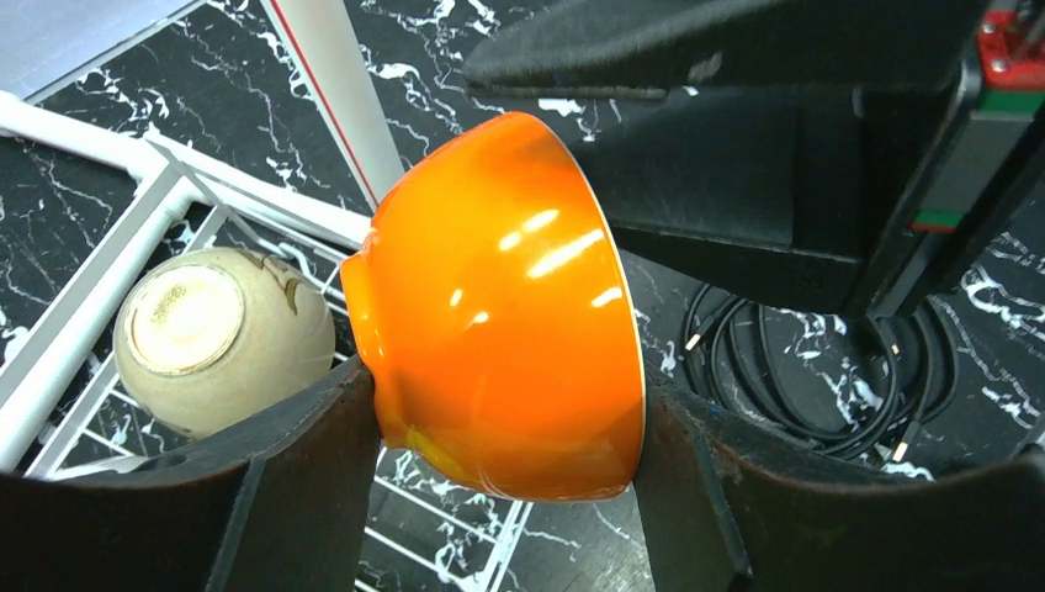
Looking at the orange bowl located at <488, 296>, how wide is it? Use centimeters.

6.3cm

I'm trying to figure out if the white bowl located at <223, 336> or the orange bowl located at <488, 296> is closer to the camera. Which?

The orange bowl

